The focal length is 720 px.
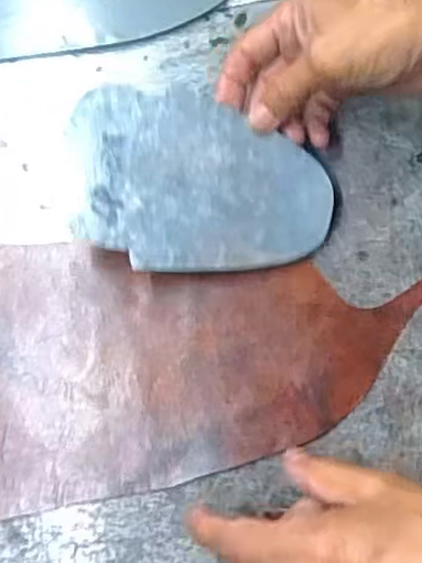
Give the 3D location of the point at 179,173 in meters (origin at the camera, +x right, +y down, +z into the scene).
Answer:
(-0.018, -0.063, 0.416)

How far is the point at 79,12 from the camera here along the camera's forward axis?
0.49 m

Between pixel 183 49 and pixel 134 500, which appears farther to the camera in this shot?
pixel 183 49

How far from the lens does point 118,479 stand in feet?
1.34

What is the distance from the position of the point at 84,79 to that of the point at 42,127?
44mm

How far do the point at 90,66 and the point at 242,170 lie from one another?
144 millimetres

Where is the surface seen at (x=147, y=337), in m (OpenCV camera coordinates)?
(-0.037, 0.031, 0.430)

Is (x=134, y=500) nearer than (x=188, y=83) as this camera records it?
Yes

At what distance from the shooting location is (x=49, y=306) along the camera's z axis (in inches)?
17.16

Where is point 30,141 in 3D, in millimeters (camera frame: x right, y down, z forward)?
(-118, -92, 471)

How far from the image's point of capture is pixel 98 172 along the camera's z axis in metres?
0.41

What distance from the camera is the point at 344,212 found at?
44.7 centimetres

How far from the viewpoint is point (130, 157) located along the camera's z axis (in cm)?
41.1

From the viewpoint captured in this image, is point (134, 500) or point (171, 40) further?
point (171, 40)

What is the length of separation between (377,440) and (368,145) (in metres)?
0.18

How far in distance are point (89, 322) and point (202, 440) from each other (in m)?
0.10

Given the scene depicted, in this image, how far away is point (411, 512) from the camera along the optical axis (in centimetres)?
31.1

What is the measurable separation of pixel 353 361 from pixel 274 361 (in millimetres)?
45

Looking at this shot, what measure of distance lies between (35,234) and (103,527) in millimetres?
174

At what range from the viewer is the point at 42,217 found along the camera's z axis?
45.4 cm

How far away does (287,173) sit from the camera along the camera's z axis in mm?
426
